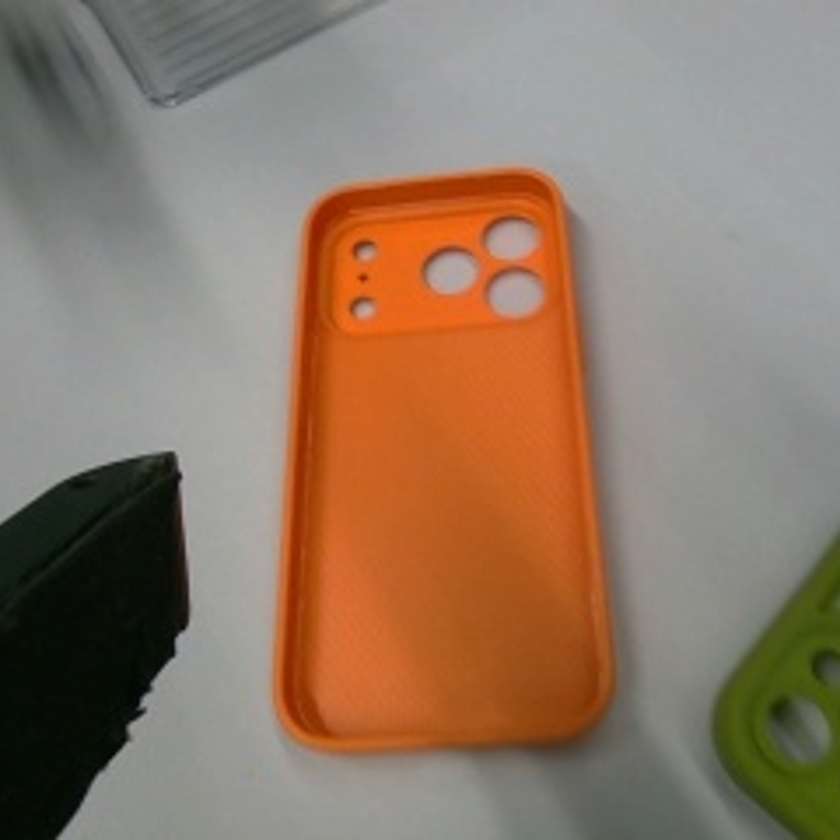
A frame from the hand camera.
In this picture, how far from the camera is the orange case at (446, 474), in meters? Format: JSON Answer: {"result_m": 0.19}
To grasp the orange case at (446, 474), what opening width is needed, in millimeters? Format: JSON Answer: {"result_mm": 75}
